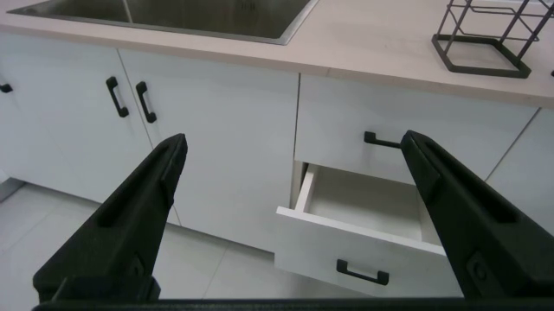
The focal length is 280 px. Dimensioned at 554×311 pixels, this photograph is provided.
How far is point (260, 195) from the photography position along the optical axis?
0.75 metres

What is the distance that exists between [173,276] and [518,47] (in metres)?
1.11

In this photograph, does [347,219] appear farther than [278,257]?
Yes

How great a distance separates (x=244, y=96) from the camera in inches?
22.21

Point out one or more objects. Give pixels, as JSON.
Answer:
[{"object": "open white drawer", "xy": [363, 225]}]

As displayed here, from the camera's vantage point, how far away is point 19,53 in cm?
66.0

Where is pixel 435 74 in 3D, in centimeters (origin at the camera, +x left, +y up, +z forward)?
(-25.7, 13.8, 45.1)

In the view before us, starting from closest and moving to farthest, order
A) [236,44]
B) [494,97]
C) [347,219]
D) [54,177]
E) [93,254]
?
1. [93,254]
2. [494,97]
3. [236,44]
4. [347,219]
5. [54,177]

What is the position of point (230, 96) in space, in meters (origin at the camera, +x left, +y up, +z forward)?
(0.091, 0.129, 0.572)

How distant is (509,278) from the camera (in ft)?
0.23

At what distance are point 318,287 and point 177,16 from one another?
100.9cm

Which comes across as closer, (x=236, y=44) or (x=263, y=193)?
(x=236, y=44)

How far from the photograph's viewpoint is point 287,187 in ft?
2.31

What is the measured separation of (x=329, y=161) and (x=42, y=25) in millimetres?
684

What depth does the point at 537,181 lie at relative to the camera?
20.12 inches

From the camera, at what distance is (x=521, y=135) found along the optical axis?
1.525 ft

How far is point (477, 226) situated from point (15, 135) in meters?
1.21

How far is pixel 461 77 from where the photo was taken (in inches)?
17.51
